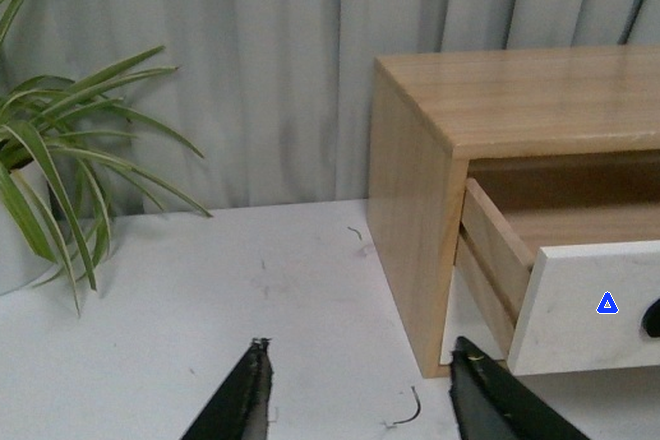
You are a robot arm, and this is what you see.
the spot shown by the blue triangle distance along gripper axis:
12 cm
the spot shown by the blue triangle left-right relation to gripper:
Right
